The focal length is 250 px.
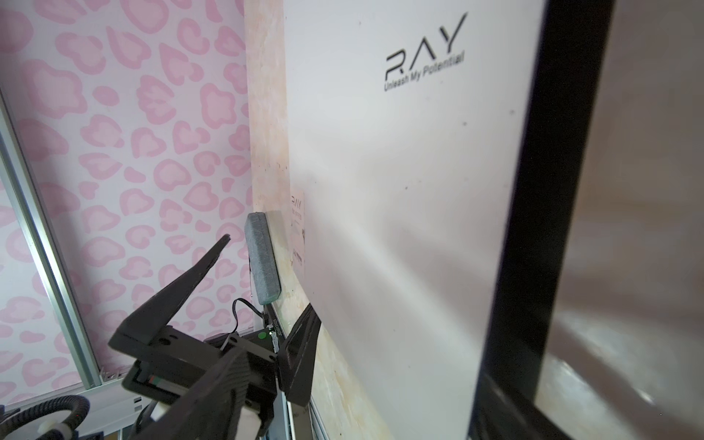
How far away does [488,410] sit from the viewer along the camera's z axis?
0.07 metres

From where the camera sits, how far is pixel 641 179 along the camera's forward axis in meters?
0.07

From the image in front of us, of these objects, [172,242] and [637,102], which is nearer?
[637,102]

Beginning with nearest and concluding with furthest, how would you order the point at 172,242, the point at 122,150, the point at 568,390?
the point at 568,390
the point at 122,150
the point at 172,242

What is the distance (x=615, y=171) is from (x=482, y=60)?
50 millimetres

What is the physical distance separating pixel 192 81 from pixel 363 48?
58.0 cm

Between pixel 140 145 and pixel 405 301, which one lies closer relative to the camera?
pixel 405 301

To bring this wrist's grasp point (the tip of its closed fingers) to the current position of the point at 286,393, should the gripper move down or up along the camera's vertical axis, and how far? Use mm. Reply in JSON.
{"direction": "down", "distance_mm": 74}

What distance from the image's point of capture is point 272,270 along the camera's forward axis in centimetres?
45.1

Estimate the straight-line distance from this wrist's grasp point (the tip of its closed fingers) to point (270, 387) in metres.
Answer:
0.15

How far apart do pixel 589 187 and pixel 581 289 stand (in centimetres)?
3.2

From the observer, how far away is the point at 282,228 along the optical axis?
40.0cm

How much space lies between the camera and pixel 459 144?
0.08 m

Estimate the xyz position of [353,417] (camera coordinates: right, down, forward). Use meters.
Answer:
(0.003, 0.186, 0.248)

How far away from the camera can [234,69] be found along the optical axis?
0.57m

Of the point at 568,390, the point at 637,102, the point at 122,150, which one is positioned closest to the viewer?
the point at 637,102

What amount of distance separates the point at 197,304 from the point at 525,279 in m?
0.82

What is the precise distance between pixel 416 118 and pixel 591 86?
0.05 metres

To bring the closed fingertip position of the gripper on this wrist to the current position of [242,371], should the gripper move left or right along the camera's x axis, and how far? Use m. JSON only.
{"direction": "left", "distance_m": 0.039}

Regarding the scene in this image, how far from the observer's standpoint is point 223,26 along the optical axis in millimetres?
533

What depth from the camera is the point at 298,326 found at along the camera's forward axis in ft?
0.76

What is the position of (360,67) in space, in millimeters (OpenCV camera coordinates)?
(6, -74, 127)

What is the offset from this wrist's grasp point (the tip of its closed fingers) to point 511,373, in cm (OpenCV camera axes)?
(7.0, 1.1, 1.1)

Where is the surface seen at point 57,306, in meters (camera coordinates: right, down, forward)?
(-0.622, 0.171, 0.522)

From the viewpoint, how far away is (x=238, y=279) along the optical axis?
29.50 inches

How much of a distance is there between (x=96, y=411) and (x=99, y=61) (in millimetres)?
560
